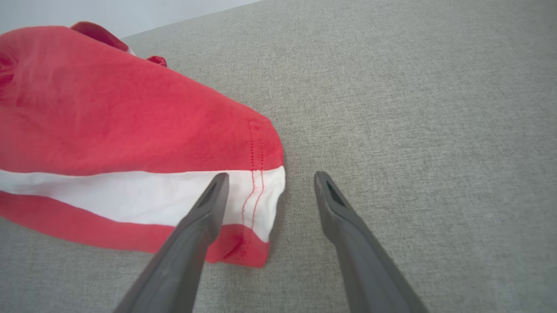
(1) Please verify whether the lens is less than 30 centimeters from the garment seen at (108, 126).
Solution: yes
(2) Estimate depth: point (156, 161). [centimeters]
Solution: about 12.2 centimeters
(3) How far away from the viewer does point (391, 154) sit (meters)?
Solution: about 0.126 meters
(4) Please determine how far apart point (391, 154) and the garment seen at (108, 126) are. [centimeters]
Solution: about 17.0 centimeters
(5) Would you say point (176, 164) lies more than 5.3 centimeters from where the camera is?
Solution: yes
